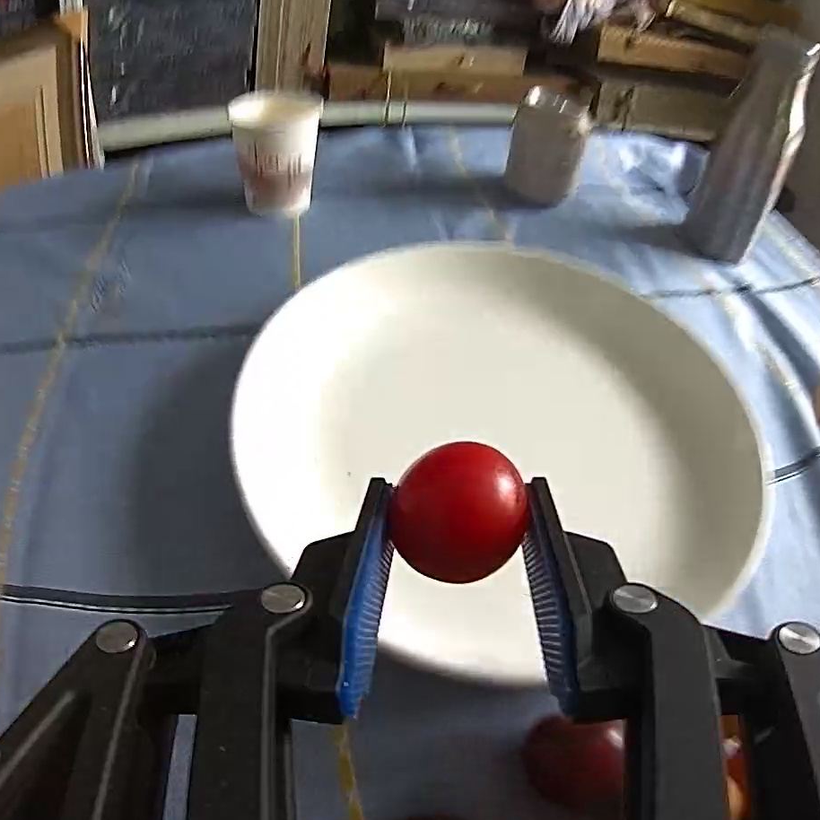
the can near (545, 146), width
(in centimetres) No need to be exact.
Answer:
6 centimetres
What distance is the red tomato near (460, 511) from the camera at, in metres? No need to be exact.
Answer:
0.10 metres
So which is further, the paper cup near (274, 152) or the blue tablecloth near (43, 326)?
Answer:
the paper cup
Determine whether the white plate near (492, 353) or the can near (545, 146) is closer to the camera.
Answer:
the white plate
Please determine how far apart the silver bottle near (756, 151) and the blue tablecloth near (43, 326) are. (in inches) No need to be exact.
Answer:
22 inches
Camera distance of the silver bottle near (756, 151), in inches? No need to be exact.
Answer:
15 inches
